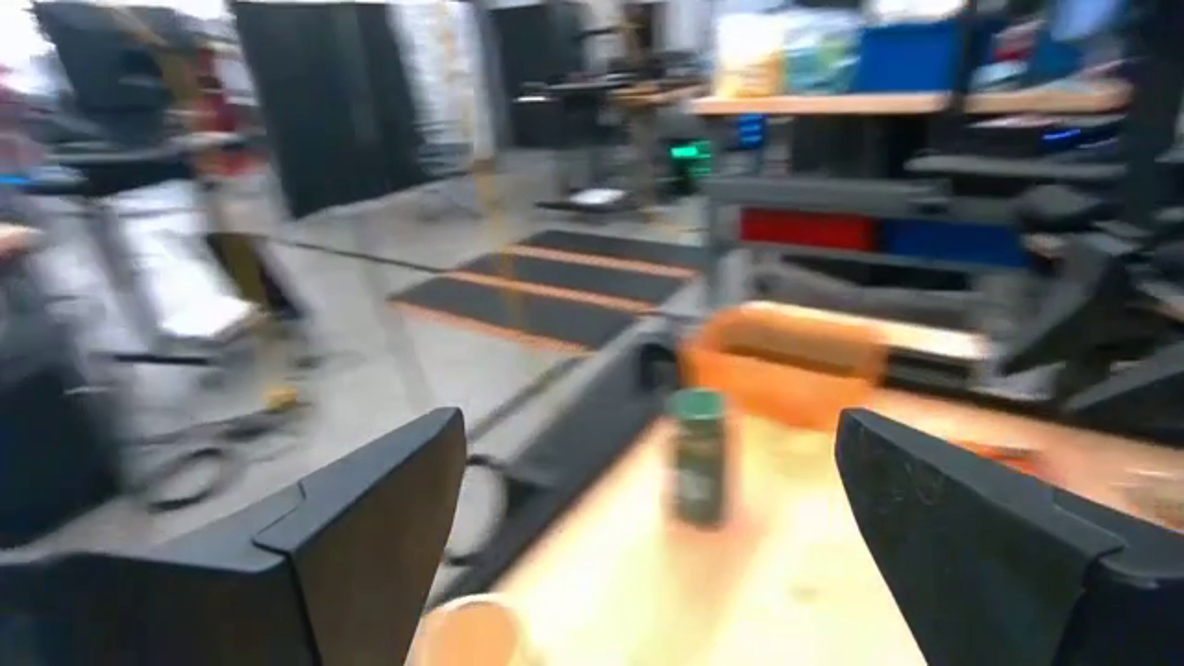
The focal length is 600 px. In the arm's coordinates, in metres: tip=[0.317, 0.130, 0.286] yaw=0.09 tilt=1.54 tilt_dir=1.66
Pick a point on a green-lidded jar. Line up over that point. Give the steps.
Green-lidded jar: at (696, 406)
Where the gripper would land: below the image
Gap right in the image ≈ 0.055 m
Gap up in the image ≈ 0.315 m
Image right, in the arm's axes = (cos(yaw), sin(yaw)) = (cos(0.09), sin(0.09)) = (0.996, 0.090)
Image up, in the arm's axes = (-sin(yaw), cos(yaw)) = (-0.090, 0.996)
Move = gap right × image right + gap up × image up = 0.055 × (0.996, 0.090) + 0.315 × (-0.090, 0.996) = (0.026, 0.319) m
Target = tip + move = (0.317, 0.130) + (0.026, 0.319) = (0.343, 0.449) m
Distance to move = √(0.026² + 0.319²) = 0.320 m
Lined up already (within 0.02 m)? 0.320 ≥ 0.02, so no
